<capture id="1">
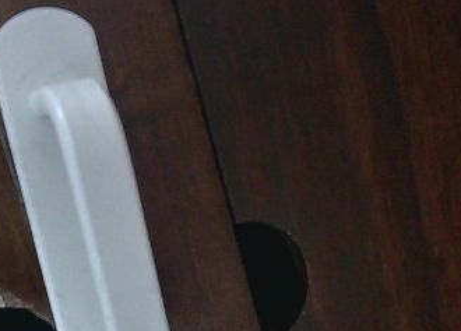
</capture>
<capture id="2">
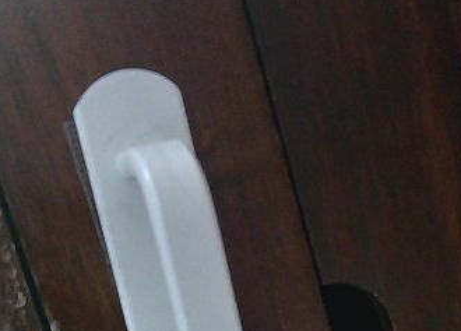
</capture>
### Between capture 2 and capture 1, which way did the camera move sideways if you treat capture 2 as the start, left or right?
right

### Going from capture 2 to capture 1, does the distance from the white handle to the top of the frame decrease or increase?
decrease

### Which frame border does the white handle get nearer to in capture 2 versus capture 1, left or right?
right

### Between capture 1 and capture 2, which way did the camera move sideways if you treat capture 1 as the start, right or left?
left

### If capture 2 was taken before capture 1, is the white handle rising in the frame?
yes

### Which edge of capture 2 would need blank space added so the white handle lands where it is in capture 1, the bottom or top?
bottom

